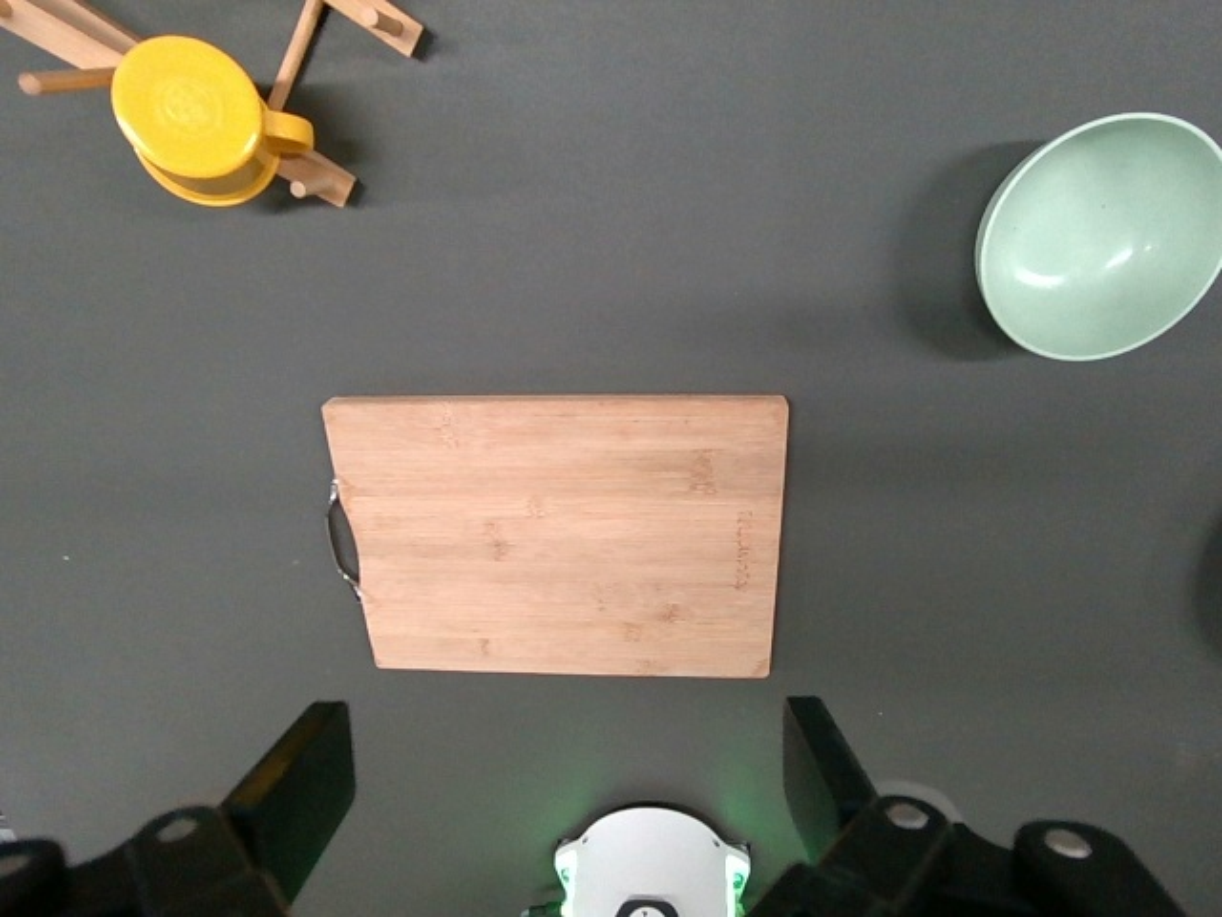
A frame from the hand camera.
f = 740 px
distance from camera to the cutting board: 55.9 cm
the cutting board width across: 32.5 cm
